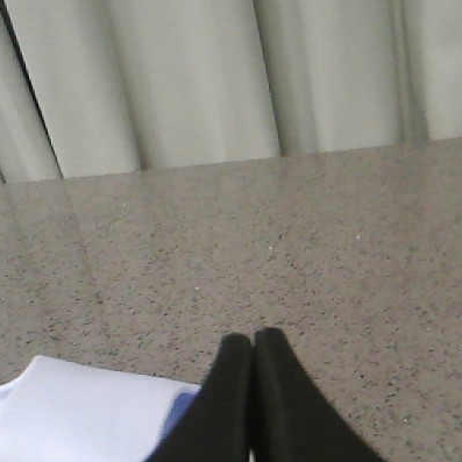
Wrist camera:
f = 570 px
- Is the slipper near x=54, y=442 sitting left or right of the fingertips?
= left
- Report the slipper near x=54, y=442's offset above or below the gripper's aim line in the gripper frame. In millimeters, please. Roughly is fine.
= down by 111
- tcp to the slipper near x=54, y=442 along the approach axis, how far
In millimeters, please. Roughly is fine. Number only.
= 106
